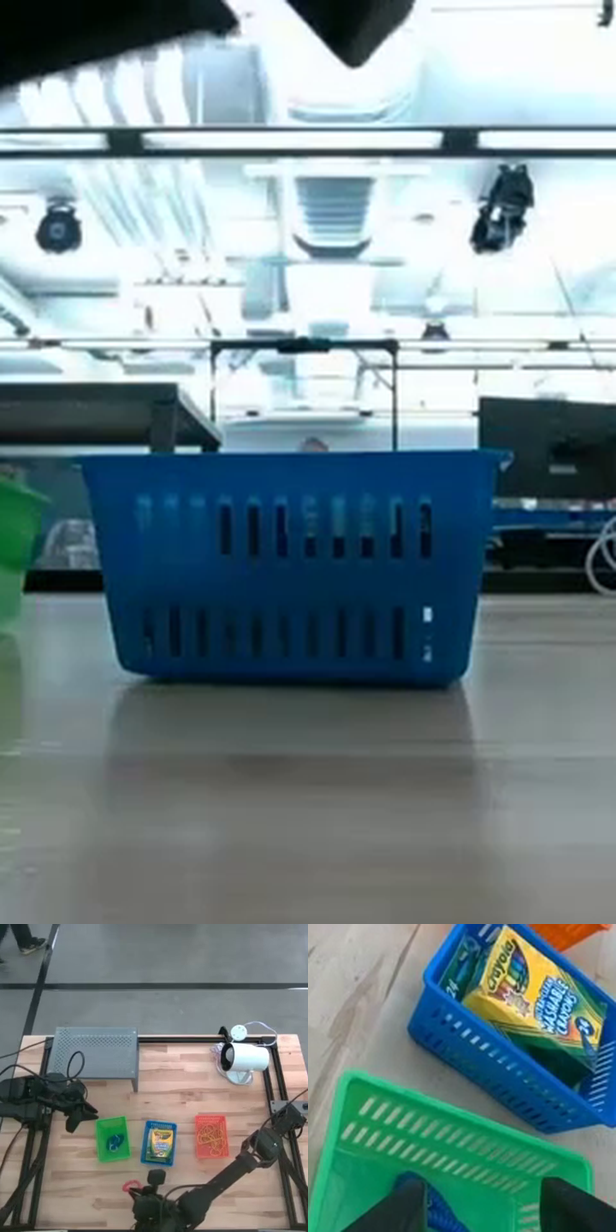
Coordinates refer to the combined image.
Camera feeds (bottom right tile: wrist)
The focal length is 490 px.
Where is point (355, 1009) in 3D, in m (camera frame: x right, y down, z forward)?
(-0.066, -0.042, 0.301)

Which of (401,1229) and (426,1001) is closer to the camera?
(401,1229)

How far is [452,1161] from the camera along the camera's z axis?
0.260 m

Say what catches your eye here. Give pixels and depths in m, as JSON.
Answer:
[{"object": "yellow-green crayon box", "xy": [537, 987], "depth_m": 0.324}]

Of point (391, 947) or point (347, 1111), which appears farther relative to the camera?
point (391, 947)

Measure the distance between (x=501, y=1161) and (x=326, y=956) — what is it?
0.168 metres

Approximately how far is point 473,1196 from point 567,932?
0.256 m

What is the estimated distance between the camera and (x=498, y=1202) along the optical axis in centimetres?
29.0

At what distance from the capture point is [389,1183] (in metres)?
0.257

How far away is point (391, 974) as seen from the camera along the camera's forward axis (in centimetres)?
33.1

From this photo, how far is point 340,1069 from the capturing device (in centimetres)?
27.5

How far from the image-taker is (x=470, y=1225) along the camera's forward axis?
0.896 feet

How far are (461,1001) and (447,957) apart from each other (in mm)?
27

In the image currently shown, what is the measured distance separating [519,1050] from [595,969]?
0.242m

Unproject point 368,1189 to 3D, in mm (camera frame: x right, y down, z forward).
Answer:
(-49, 59, 251)

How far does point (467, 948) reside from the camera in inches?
12.54

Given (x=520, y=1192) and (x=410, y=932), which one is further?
(x=410, y=932)

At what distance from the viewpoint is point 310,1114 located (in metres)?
0.253
